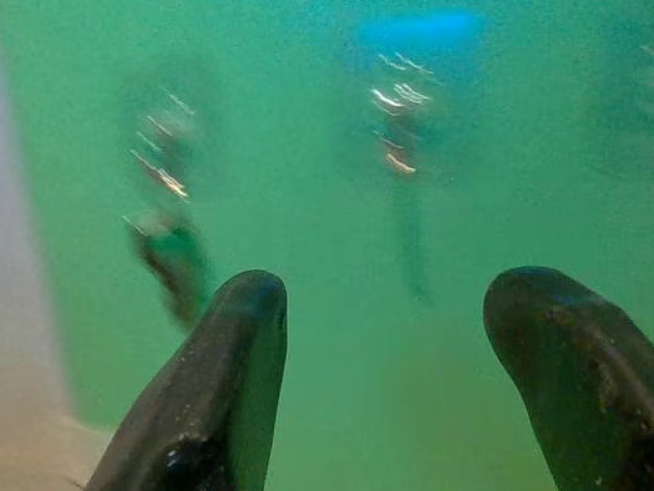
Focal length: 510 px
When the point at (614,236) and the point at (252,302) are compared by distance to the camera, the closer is the point at (252,302).
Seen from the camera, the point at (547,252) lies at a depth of 17.1 cm.
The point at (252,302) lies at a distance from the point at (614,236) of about 13.5 cm.
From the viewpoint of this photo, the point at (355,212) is 19.4 cm away.
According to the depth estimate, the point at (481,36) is 16.5 cm from the camera.
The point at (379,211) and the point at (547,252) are 6.2 cm apart.
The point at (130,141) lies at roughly 22.9 cm from the camera.
